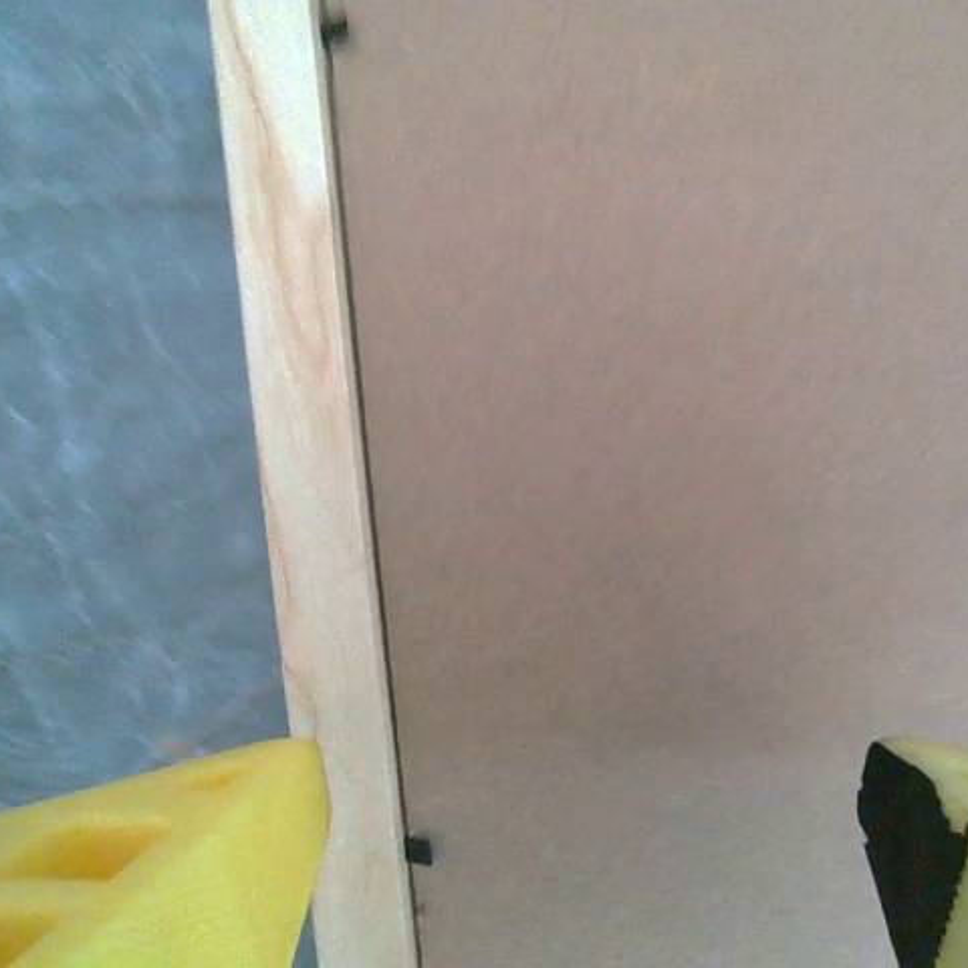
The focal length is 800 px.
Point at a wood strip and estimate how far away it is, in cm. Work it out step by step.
Location: (271, 61)
Endpoints: (263, 488), (366, 477)
Apparent span = √((366 − 263)² + (488 − 477)²) = 104 px
True span ≈ 1.7 cm
Distance = focal length × true span ÷ apparent span = 800 × 1.7 ÷ 104 = 13.1 cm
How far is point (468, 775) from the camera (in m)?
0.142
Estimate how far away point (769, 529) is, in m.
0.135
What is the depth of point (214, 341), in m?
0.136
